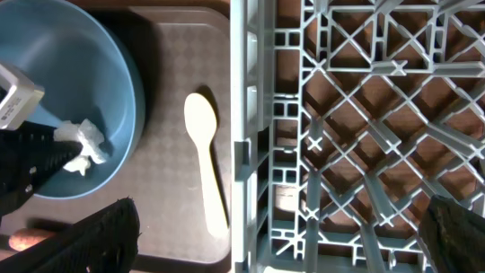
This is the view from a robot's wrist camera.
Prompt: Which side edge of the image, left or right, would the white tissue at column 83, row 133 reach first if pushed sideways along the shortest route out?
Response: left

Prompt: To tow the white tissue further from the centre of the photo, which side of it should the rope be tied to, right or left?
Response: left

